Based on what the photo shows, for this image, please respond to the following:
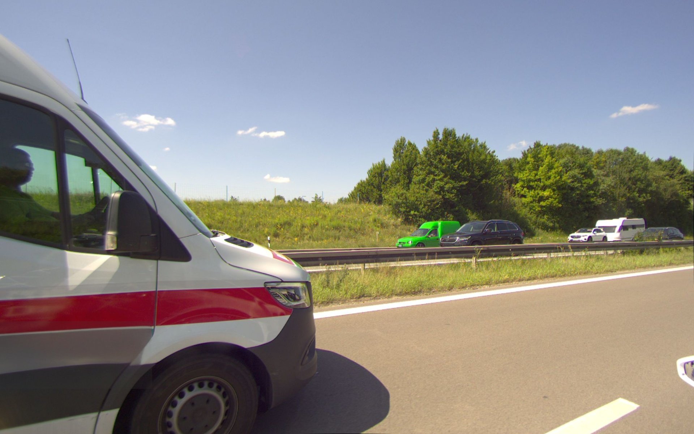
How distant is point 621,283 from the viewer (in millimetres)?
8641

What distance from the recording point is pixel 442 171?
4478 cm

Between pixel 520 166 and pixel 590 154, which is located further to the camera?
pixel 590 154

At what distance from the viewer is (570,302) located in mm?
6544

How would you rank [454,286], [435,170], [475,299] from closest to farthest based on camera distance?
[475,299] < [454,286] < [435,170]

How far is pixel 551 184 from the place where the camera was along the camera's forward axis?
51696mm

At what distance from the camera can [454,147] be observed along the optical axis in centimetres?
4314

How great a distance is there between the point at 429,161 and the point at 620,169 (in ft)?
112

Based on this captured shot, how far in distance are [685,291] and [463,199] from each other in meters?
37.2

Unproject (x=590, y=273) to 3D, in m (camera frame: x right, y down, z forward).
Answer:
(6.85, 1.49, 10.13)

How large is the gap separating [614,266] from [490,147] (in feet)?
119

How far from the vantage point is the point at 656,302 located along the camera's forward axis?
669 cm

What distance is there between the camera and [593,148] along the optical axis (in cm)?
6568

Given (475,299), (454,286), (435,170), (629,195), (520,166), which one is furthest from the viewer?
(629,195)

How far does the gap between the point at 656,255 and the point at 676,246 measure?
6.49 metres

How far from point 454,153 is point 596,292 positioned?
122 feet

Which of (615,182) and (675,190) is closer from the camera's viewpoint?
(615,182)

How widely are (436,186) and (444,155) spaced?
4398 mm

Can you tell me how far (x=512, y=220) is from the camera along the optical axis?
47341 millimetres

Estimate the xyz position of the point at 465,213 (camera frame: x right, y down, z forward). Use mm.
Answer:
(13687, -676, 42143)

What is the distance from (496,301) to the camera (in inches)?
259

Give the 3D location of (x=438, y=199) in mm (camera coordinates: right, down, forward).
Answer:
(10162, -2183, 40708)

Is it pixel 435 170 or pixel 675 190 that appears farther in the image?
pixel 675 190
